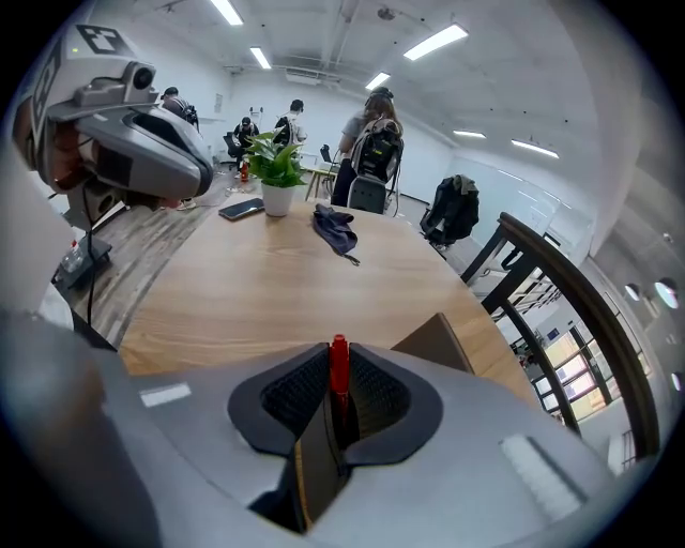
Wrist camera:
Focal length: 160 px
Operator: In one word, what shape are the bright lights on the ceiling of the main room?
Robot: Rectangular
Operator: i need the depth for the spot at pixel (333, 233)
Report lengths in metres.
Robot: 0.436m
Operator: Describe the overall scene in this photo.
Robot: A gripper holds a red object in front of a light wooden table in a bright indoor room. A potted plant, a dark flat device and a dark crumpled cloth rest on the table. Several people, some wearing backpacks, are in the background under ceiling lights.
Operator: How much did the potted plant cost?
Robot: Can't tell from the photo.
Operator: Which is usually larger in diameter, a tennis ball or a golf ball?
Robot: A tennis ball is usually larger in diameter than a golf ball.
